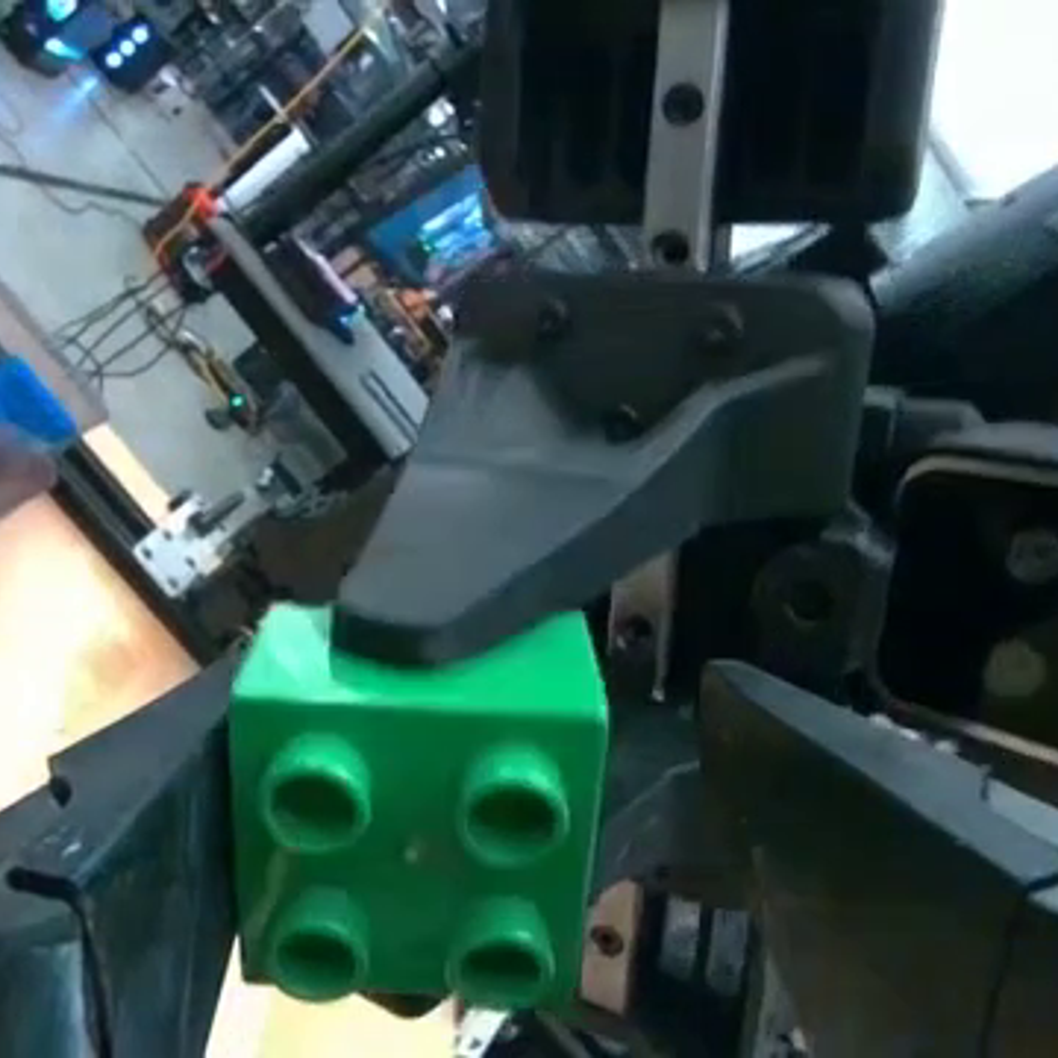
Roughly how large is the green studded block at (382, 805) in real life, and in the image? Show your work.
Physical size ~ 3.2 cm
Endpoints: (233, 801), (598, 813)
Size in pixels = sqrt((598 - 233)**2 + (813 - 801)**2) = 365 px
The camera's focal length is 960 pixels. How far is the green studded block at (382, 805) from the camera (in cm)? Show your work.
Depth = focal length * physical size / size in pixels = 960 * 3.2 / 365 = 8.4 cm
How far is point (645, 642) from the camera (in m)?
0.15
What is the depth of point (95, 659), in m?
0.65
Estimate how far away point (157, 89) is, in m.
4.90
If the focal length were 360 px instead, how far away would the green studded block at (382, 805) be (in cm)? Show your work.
Depth = focal length * physical size / size in pixels = 360 * 3.2 / 365 = 3.2 cm
